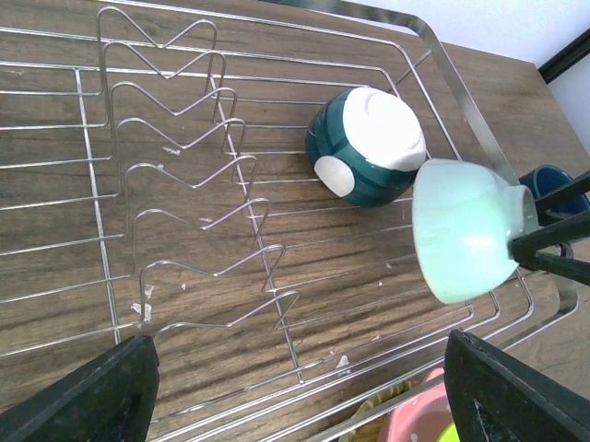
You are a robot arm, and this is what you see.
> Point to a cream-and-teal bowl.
column 364, row 143
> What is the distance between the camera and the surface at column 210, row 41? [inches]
15.4 inches.
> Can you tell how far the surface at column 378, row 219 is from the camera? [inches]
15.0 inches.
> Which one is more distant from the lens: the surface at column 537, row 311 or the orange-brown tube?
Not in this picture.
